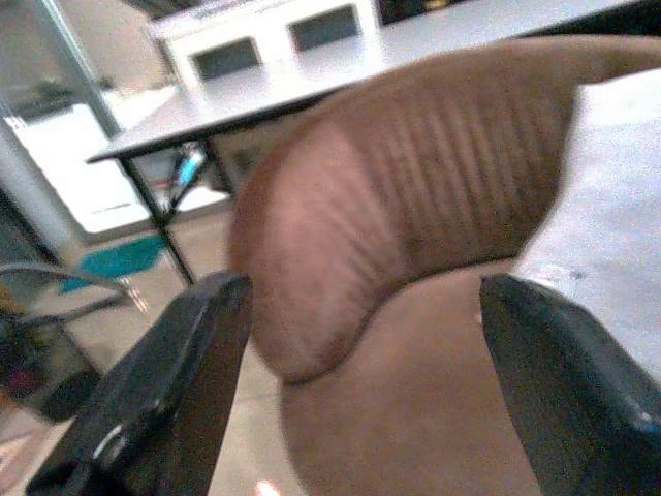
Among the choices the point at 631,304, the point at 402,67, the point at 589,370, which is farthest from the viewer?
the point at 402,67

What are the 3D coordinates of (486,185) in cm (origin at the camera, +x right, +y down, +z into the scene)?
(27.1, -11.2, 74.8)

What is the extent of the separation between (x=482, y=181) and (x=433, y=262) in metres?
0.172

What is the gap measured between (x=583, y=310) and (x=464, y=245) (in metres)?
0.730

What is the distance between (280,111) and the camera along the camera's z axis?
0.917 meters

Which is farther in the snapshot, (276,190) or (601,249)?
(276,190)

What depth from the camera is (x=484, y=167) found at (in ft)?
2.438

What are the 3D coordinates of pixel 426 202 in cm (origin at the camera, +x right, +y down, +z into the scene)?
(16.5, -8.4, 76.1)

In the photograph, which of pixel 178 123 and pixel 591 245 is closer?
pixel 591 245

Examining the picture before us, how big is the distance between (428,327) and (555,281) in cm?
21.3

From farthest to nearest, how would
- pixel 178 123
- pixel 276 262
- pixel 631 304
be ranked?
pixel 178 123 > pixel 276 262 > pixel 631 304

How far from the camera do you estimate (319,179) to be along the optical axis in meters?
0.711

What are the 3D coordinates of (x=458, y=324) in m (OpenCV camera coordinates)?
(0.196, 0.121, 0.671)

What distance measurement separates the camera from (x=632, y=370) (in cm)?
6.5

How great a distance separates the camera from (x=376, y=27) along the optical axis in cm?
139.4

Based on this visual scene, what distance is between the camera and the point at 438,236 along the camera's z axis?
777 millimetres

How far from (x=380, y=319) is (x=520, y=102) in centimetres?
44.6

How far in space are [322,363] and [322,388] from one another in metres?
0.037

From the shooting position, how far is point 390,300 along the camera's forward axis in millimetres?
783

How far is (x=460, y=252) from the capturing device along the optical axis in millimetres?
788

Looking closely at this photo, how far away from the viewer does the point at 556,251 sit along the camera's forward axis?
0.566m

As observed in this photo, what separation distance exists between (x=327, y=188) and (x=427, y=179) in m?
0.183

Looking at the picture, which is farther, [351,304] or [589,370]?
[351,304]
